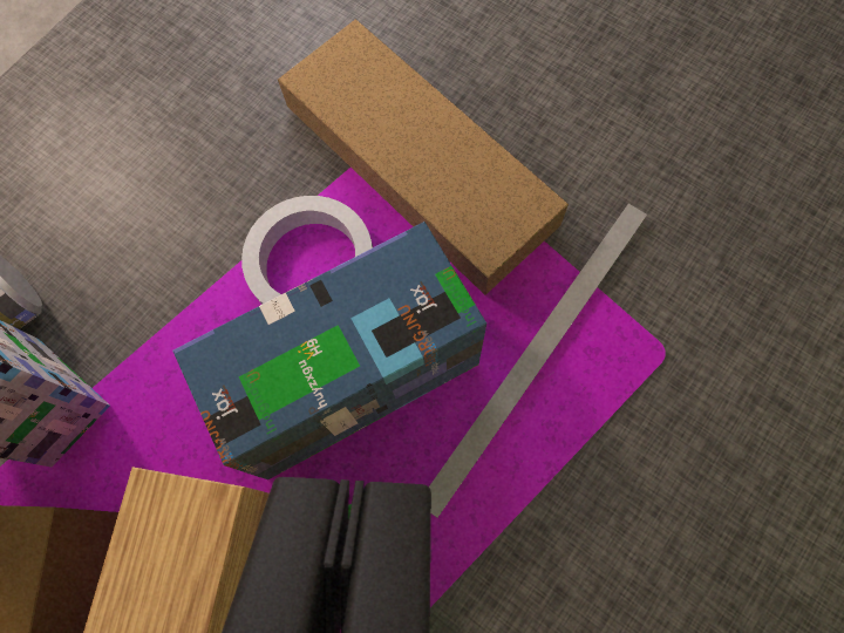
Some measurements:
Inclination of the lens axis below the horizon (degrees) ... 72
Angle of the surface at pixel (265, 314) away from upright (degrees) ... 90
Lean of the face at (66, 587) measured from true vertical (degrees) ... 0
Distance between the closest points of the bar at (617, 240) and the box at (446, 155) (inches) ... 1.4
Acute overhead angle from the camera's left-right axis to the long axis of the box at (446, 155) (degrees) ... 47
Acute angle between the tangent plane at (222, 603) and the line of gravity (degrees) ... 1
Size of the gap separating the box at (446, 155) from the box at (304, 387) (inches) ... 0.9
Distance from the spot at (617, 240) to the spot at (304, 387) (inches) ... 11.2
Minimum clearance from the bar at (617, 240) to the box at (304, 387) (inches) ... 0.9
